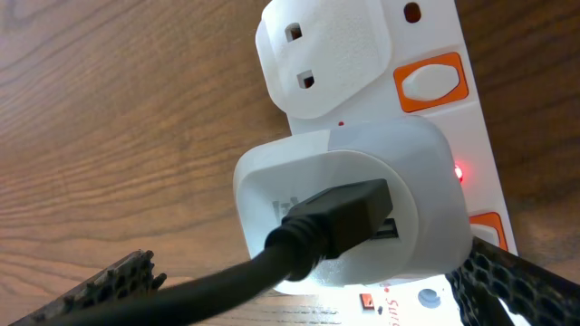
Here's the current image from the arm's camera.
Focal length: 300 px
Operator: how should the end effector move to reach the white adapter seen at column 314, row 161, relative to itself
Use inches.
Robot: 0.3 inches to the right; 1.5 inches up; 0.1 inches back
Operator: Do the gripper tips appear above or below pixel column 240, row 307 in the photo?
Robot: above
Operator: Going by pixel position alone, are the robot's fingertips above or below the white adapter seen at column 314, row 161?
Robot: below
